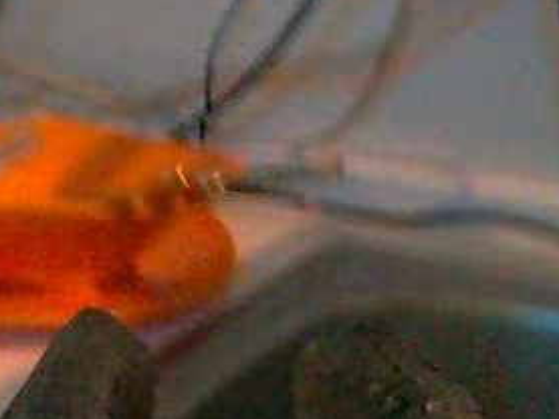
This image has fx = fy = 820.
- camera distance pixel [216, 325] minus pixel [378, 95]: -15.9cm
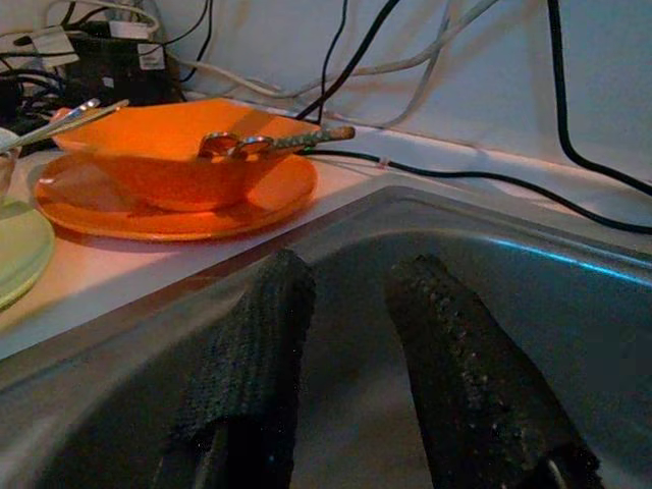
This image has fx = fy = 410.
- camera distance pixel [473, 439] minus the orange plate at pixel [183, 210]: -24.6cm
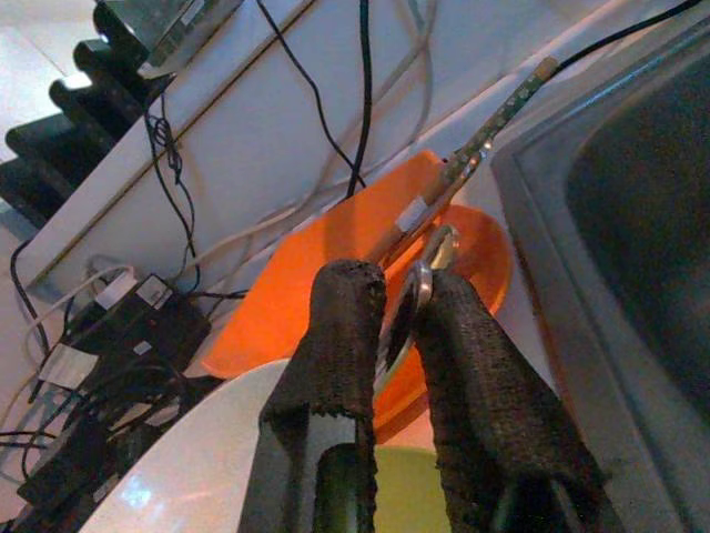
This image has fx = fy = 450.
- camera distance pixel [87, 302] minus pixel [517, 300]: 38.0cm
